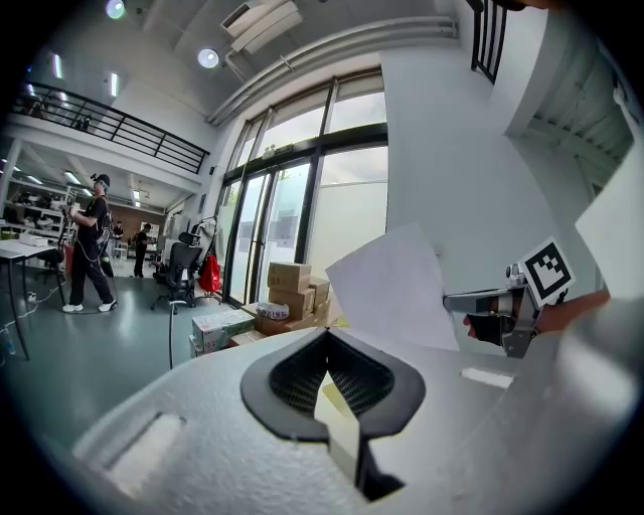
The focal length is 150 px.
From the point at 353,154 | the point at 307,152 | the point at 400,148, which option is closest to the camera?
the point at 400,148

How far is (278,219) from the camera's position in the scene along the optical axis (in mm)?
2021

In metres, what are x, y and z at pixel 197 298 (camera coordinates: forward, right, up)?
(2.019, -2.048, -0.716)

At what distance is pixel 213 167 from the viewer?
276.4 centimetres

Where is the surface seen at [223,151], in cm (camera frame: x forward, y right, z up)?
(277.5, -232.1, 241.3)

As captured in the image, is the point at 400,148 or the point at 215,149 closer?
the point at 400,148

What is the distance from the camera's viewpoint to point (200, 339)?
1.870 ft

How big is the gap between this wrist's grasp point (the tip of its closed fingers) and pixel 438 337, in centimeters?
21.7

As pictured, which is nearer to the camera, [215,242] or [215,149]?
[215,242]

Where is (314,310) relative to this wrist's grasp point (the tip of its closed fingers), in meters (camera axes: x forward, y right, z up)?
(1.013, -0.076, -0.375)

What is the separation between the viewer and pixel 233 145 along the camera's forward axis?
294.0 cm

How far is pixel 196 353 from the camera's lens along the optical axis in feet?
1.799

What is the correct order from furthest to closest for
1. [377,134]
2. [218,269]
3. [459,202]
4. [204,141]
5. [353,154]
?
[204,141]
[218,269]
[353,154]
[377,134]
[459,202]

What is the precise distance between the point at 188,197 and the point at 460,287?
594.6 centimetres

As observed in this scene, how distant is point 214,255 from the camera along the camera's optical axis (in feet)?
7.460

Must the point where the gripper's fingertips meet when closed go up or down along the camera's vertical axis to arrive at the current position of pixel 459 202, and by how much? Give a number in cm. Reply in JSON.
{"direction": "up", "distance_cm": 43.1}

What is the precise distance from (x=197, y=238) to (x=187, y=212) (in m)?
2.706

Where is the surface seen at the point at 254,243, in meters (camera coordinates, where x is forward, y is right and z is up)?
(2.112, -1.014, 0.155)

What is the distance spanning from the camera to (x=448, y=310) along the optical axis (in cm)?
19.7

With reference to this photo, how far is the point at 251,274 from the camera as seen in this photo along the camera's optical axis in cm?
211.2

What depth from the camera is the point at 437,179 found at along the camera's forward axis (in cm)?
93.8

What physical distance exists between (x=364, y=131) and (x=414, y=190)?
1079 mm

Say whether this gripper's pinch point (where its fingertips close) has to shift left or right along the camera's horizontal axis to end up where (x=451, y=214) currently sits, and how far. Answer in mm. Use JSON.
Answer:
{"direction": "right", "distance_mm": 908}

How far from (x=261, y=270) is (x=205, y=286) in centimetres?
99.4

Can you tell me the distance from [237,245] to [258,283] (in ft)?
2.818

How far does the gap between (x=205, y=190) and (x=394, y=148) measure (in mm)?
3769

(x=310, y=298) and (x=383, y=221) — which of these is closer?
(x=310, y=298)
